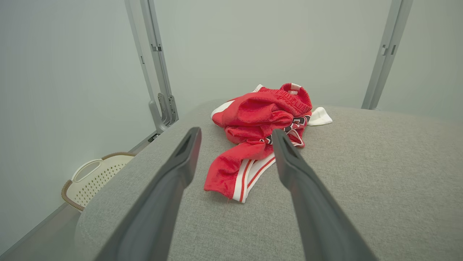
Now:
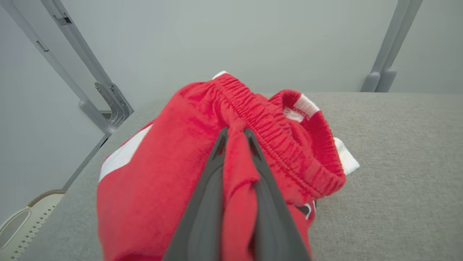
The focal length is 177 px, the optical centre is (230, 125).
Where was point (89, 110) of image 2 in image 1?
[154, 109]
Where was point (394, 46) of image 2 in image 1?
[376, 92]
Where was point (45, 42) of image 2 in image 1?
[143, 58]
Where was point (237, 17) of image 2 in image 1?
[270, 62]
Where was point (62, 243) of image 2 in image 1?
[179, 138]
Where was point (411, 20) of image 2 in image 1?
[385, 75]
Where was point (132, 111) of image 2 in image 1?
[177, 118]
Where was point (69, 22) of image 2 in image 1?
[160, 50]
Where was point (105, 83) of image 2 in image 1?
[166, 94]
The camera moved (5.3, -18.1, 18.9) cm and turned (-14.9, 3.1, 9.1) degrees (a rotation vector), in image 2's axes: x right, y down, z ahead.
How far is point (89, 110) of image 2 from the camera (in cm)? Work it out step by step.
Same point in image 1: (154, 109)
Lens distortion: small
With the camera's turn undone = (154, 109) rotated by (14.9, -3.1, -9.1) degrees = (133, 74)
Disparity in x = 133 - 89 = 44 px
Pixels from centre = 133 - 230 = -97 px
Depth = (focal length · move right - pixels from centre · move ahead) / disparity = (177 · 5.3 - (-97) · 18.9) / 44 = (938.1 - (-1833.3)) / 44 = 2771.4 / 44 = 63.0 cm
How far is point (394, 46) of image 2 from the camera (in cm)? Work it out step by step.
Same point in image 1: (376, 92)
Lens distortion: too large to triangulate
Depth by eye ≈ 47.0 cm
